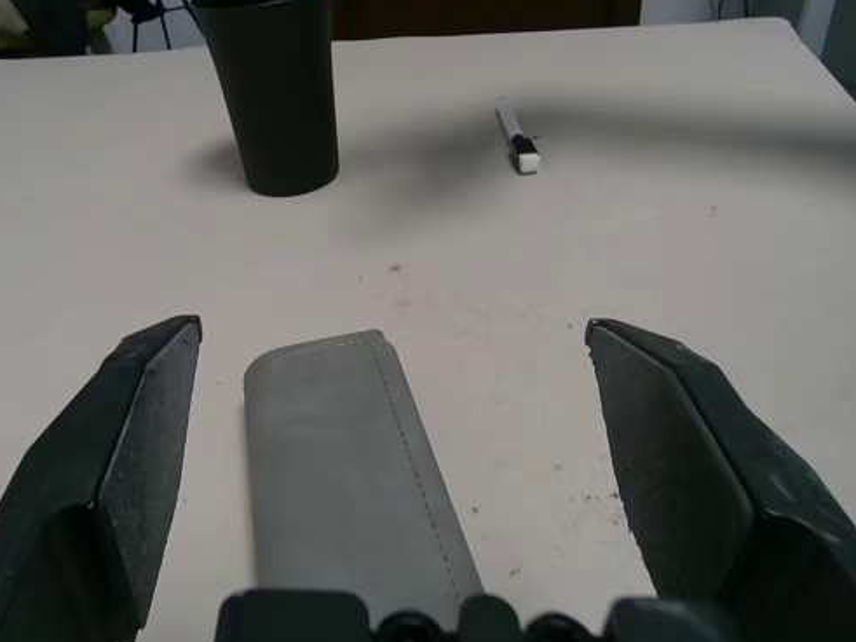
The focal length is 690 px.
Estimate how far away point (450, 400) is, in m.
0.256
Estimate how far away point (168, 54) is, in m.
0.756
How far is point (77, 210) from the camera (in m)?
0.443
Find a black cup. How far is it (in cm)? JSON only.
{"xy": [267, 30], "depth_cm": 35.4}
